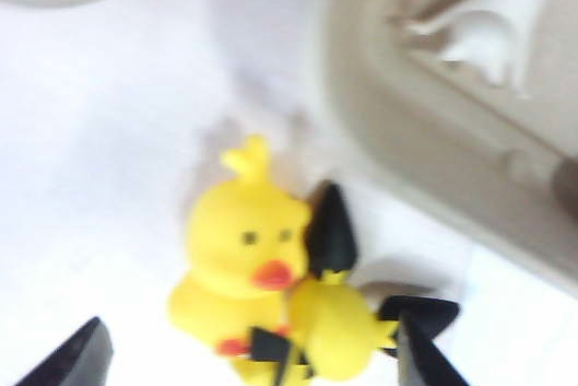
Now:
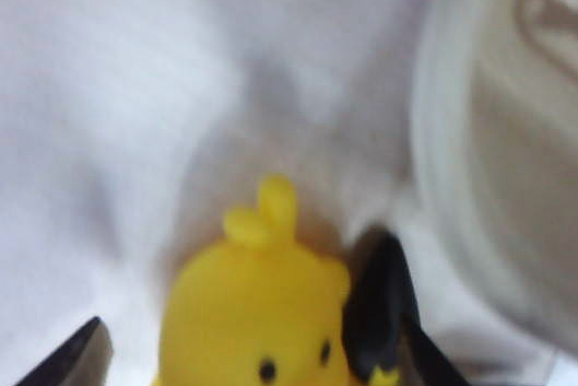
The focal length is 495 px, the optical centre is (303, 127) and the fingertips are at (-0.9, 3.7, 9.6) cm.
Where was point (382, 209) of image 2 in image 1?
[330, 169]
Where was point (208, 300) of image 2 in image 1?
[212, 203]
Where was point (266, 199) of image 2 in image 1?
[249, 147]
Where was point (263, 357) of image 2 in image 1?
[243, 231]
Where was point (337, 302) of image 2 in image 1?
[297, 219]
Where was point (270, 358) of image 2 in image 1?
[248, 231]
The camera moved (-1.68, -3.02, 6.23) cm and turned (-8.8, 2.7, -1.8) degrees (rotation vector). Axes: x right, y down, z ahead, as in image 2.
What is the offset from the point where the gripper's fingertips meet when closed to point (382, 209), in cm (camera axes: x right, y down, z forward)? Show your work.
Match in image 1: (330, 169)
Lens distortion: small
Without the rotation = (330, 169) rotated by (8.8, -2.7, 1.8) degrees = (306, 93)
Shift in y = 93 - 209 = -116 px
Pixels from centre = 93 - 127 = -34 px
Depth = (focal length * move down - pixels from centre * move ahead) / shift = (495 * (-3.02) - (-34) * 6.23) / (-116) = (-1494.9 - (-211.82)) / (-116) = -1283.08 / (-116) = 11.1 cm
Right of the camera = (x - centre x) * depth / focal length = (382 - 303) * 11.1 / 495 = 1.8 cm
Down from the camera = (y - centre y) * depth / focal length = (209 - 127) * 11.1 / 495 = 1.8 cm
Offset = (right, down, depth) - fingertips = (1.8, 1.8, 11.1) - (-0.9, 3.7, 9.6) = (2.7, -1.9, 1.5) cm
Between the fingers? no
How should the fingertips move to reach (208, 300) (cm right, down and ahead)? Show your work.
Match in image 1: (212, 203)
Lens distortion: small
Without the rotation = (212, 203) rotated by (8.8, -2.7, 1.8) degrees = (188, 124)
Shift in y = 124 - 300 = -176 px
Pixels from centre = 124 - 127 = -3 px
Depth = (focal length * move down - pixels from centre * move ahead) / shift = (495 * (-3.02) - (-3) * 6.23) / (-176) = (-1494.9 - (-18.69)) / (-176) = -1476.21 / (-176) = 8.4 cm
Right of the camera = (x - centre x) * depth / focal length = (208 - 303) * 8.4 / 495 = -1.6 cm
Down from the camera = (y - centre y) * depth / focal length = (300 - 127) * 8.4 / 495 = 2.9 cm
Offset = (right, down, depth) - fingertips = (-1.6, 2.9, 8.4) - (-0.9, 3.7, 9.6) = (-0.7, -0.8, -1.2) cm
Between the fingers? maybe
